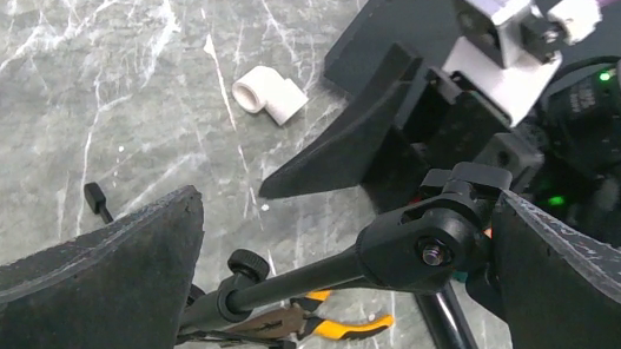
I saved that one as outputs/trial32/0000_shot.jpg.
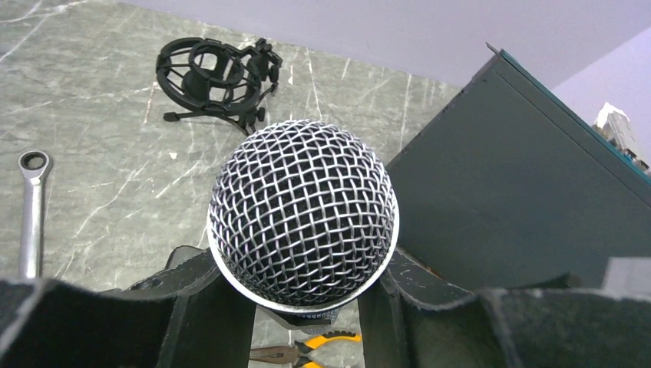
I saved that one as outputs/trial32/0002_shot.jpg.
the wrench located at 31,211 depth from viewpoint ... 39.7 centimeters.
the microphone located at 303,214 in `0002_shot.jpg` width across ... 5.6 centimeters.
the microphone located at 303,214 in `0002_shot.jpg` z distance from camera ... 8.6 centimeters.
